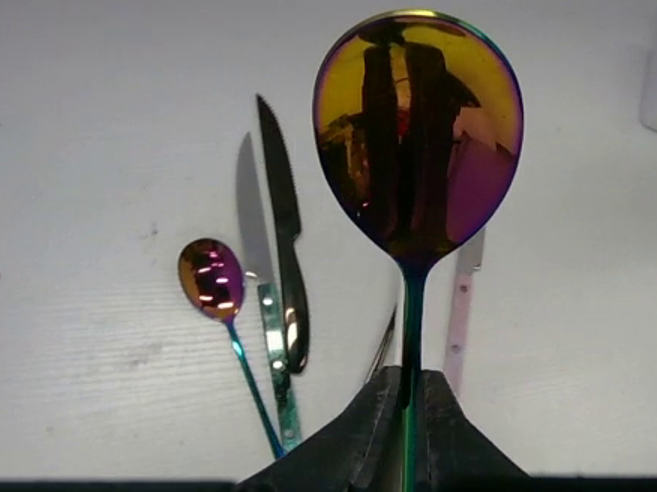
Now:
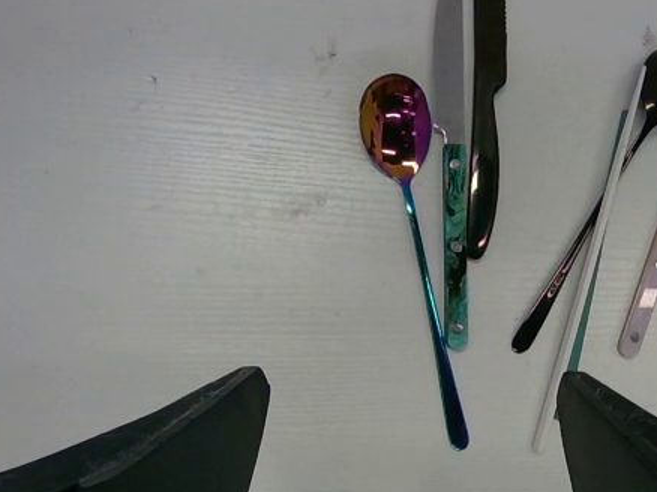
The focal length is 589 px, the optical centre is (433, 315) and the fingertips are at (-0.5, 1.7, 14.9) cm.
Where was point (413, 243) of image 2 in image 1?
[241, 370]
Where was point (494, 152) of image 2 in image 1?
[300, 285]
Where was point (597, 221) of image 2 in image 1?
[396, 324]
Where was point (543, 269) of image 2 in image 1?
[356, 372]
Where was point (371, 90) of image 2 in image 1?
[183, 253]
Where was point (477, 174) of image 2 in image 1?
[289, 305]
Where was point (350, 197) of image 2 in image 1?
[182, 341]
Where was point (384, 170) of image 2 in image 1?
[208, 314]
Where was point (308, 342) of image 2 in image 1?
[157, 473]
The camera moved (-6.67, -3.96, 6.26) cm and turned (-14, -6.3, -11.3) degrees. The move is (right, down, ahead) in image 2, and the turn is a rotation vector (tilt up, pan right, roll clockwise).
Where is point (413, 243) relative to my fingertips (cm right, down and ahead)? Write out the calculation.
In image 1: (241, 370)
Lens distortion: small
With the camera's turn undone = (241, 370) rotated by (14, 6.3, 11.3) degrees = (315, 194)
Parallax in x = 315 - 413 = -98 px
Pixels from centre = 315 - 433 = -118 px
Depth = (focal length × move right - pixels from centre × move ahead) / parallax = (589 × (-6.67) - (-118) × 6.26) / (-98) = (-3928.63 - (-738.68)) / (-98) = -3189.95 / (-98) = 32.6 cm
Right of the camera = (x - centre x) × depth / focal length = (413 - 433) × 32.6 / 589 = -1.1 cm
Down from the camera = (y - centre y) × depth / focal length = (243 - 315) × 32.6 / 589 = -4.0 cm
Offset = (right, down, depth) - fingertips = (-1.1, -4.0, 32.6) - (-0.5, 1.7, 14.9) = (-0.6, -5.7, 17.7) cm
Between the fingers? no
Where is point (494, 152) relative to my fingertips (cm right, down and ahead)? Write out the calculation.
In image 1: (300, 285)
Lens distortion: small
With the camera's turn undone = (300, 285) rotated by (14, 6.3, 11.3) degrees = (385, 118)
Parallax in x = 385 - 494 = -109 px
Pixels from centre = 385 - 433 = -48 px
Depth = (focal length × move right - pixels from centre × move ahead) / parallax = (589 × (-6.67) - (-48) × 6.26) / (-109) = (-3928.63 - (-300.48)) / (-109) = -3628.15 / (-109) = 33.3 cm
Right of the camera = (x - centre x) × depth / focal length = (494 - 433) × 33.3 / 589 = 3.4 cm
Down from the camera = (y - centre y) × depth / focal length = (152 - 315) × 33.3 / 589 = -9.2 cm
Offset = (right, down, depth) - fingertips = (3.4, -9.2, 33.3) - (-0.5, 1.7, 14.9) = (3.9, -10.9, 18.4) cm
Between the fingers? no
